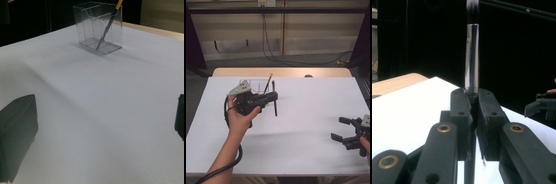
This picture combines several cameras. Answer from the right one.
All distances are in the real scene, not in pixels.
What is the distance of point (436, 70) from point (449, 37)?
306 mm

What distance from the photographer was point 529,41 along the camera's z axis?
1.05m

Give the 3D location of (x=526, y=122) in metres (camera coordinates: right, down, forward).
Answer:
(0.185, 0.090, 0.505)

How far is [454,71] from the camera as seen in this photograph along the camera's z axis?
1.38 meters

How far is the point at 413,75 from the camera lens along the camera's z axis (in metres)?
0.65

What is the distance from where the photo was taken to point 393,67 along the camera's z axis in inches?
57.05

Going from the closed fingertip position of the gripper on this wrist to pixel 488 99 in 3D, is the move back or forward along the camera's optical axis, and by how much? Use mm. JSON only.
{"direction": "back", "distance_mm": 19}

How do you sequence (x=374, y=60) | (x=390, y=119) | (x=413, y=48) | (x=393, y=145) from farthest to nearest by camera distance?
(x=374, y=60)
(x=413, y=48)
(x=390, y=119)
(x=393, y=145)

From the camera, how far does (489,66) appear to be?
3.953ft

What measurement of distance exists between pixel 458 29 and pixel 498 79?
0.48 m

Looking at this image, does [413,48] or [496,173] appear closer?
[496,173]

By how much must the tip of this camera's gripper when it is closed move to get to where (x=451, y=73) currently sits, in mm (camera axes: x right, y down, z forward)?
(-104, -159, 1278)

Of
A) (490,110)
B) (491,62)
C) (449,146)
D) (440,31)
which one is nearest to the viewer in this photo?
(449,146)

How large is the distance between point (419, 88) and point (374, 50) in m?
1.50

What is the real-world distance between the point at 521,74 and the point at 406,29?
0.97 meters

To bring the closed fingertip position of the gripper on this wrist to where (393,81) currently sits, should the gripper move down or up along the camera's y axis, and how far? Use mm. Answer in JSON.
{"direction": "up", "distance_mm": 43}

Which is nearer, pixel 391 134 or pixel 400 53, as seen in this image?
pixel 391 134

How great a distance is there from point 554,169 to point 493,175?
28.4 cm

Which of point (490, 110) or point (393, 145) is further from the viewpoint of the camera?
point (393, 145)

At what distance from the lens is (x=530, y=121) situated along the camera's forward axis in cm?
51.5

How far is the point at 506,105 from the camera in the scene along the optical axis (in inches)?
48.38

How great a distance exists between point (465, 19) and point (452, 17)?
4.25 inches

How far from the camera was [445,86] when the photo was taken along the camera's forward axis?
0.59 m

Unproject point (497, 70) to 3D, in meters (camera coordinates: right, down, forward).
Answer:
(0.233, -0.149, 1.187)

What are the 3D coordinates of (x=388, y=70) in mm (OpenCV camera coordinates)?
(-666, -193, 1428)

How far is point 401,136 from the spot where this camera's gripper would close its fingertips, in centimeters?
26.0

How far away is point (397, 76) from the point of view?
1522 mm
